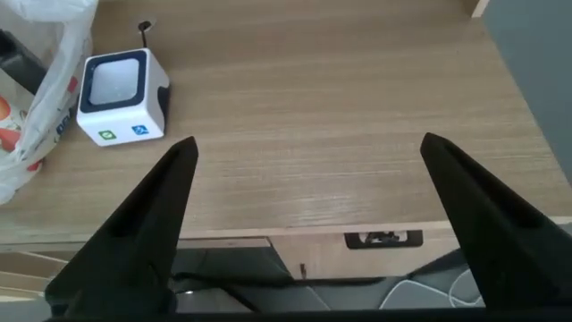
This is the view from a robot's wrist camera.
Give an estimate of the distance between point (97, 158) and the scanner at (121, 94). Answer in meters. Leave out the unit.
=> 0.091
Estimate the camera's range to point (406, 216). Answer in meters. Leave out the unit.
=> 0.329
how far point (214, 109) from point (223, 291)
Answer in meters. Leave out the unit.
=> 0.715
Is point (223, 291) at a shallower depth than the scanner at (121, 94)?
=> no
